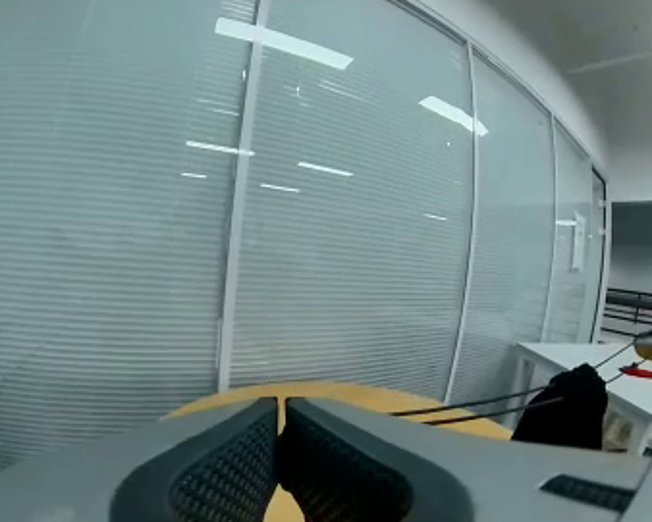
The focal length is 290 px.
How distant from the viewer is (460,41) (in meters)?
1.28

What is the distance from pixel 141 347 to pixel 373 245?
824 millimetres

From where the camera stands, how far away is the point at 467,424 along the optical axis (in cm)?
74.8

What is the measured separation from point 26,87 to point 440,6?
1.82 metres

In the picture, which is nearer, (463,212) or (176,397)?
(176,397)

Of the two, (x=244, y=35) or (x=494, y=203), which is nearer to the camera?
(x=244, y=35)

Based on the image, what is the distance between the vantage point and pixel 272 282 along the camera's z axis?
0.87 metres

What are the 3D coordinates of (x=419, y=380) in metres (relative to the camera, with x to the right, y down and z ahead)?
(0.428, 0.531, 1.259)

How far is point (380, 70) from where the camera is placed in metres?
1.02

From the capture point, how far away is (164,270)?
71.7cm

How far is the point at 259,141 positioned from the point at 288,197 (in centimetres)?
19.2

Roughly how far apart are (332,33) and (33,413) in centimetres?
160.7

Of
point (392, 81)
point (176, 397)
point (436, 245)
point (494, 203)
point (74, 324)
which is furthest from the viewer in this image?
point (494, 203)

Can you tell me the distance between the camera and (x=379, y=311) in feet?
3.58

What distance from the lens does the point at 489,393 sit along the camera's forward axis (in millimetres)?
1604

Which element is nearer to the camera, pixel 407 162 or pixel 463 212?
pixel 407 162

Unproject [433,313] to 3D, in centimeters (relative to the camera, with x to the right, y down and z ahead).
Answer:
(46.5, 22.3, 124.8)

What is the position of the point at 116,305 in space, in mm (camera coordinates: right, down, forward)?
(-559, 124, 656)

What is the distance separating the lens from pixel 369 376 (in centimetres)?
110.4

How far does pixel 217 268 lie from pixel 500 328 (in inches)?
61.66

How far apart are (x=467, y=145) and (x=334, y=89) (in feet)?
2.42

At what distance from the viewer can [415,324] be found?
1.20 m

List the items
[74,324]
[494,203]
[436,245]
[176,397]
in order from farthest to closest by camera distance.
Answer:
[494,203]
[436,245]
[176,397]
[74,324]
